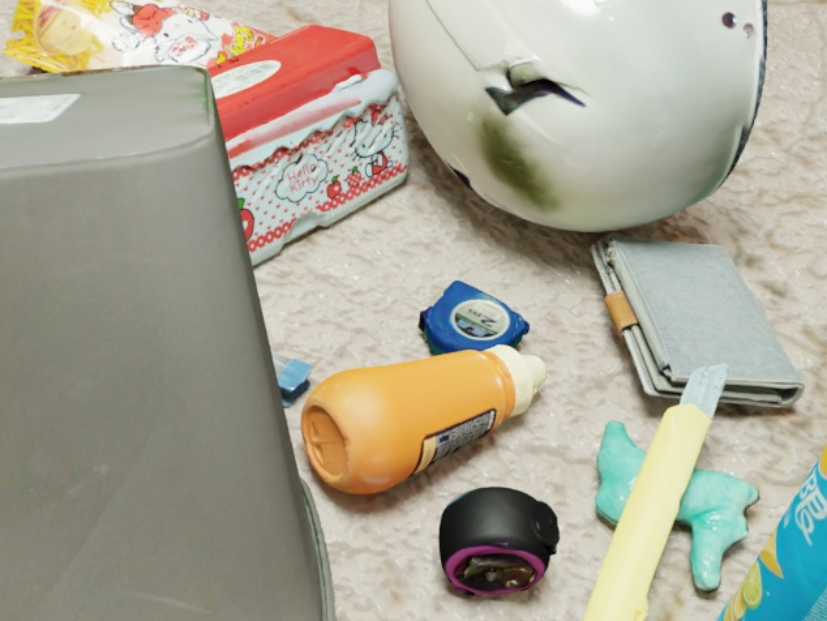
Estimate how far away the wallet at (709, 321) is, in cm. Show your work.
Edges: (595, 243), (801, 394)
Physical size ≈ 15.8 cm
Size in pixels = √((801 − 595)² + (394 − 243)²) = 255 px
Focal length ≈ 1200 px
Depth = focal length × physical size ÷ size in pixels = 1200 × 15.8 ÷ 255 = 74.4 cm
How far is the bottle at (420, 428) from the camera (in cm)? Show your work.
Edges: (299, 423), (541, 386)
Physical size ≈ 13.3 cm
Size in pixels = √((541 − 299)² + (423 − 386)²) = 245 px
Depth = focal length × physical size ÷ size in pixels = 1200 × 13.3 ÷ 245 = 65.1 cm
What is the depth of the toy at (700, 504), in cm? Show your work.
Edges: (596, 463), (747, 534)
Physical size ≈ 9.0 cm
Size in pixels = √((747 − 596)² + (534 − 463)²) = 167 px
Depth = focal length × physical size ÷ size in pixels = 1200 × 9.0 ÷ 167 = 64.7 cm
